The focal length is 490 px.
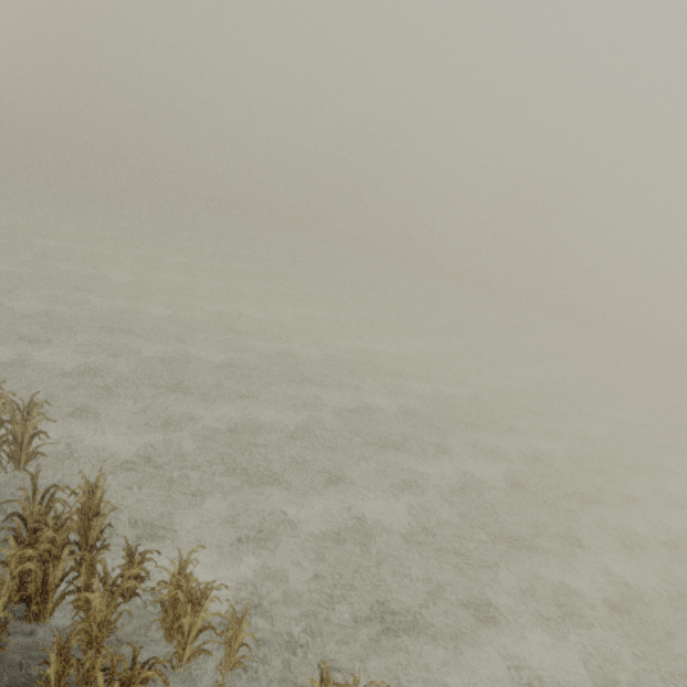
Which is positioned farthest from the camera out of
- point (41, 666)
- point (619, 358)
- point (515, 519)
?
point (619, 358)

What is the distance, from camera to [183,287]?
92.7 ft

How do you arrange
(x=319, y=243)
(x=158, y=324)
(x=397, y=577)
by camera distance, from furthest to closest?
1. (x=319, y=243)
2. (x=158, y=324)
3. (x=397, y=577)

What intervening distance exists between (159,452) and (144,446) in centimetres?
45

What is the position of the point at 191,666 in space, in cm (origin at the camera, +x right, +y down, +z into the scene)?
(-239, 513, 769)

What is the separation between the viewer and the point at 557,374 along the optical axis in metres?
32.1

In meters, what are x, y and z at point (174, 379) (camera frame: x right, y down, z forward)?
(-5.69, 1.25, 16.90)

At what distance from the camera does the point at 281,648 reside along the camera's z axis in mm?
8358

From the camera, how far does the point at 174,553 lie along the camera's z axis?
9.80 meters

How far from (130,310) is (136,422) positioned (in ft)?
32.4

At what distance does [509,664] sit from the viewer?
9102 mm

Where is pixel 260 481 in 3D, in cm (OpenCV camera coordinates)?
(-212, 360, 1266)

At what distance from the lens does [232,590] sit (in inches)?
365

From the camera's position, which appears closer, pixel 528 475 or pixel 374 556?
pixel 374 556

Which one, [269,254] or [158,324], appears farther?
[269,254]

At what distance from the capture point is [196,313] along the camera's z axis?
2433 centimetres

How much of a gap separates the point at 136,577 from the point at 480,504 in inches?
382

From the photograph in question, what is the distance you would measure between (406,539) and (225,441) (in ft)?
18.8

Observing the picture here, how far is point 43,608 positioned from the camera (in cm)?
753

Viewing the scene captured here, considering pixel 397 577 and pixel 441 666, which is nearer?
pixel 441 666

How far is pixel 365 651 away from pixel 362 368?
1486 cm

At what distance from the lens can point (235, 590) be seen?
9.29 m
